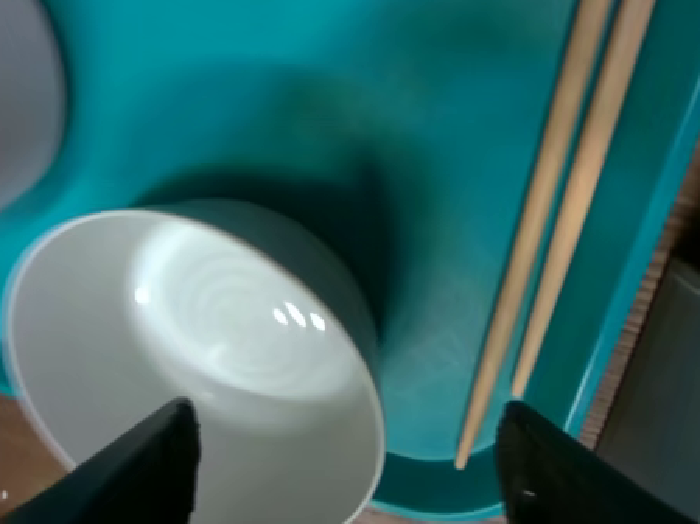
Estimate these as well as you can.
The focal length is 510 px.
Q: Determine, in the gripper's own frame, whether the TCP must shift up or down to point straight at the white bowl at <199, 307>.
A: Down.
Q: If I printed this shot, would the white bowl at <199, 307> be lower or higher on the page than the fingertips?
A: Higher.
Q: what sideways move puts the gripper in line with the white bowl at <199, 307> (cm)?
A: 5.5 cm to the left.
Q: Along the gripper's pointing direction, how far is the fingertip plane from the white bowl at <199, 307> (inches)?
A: About 3.5 in.
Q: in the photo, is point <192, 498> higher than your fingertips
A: No.
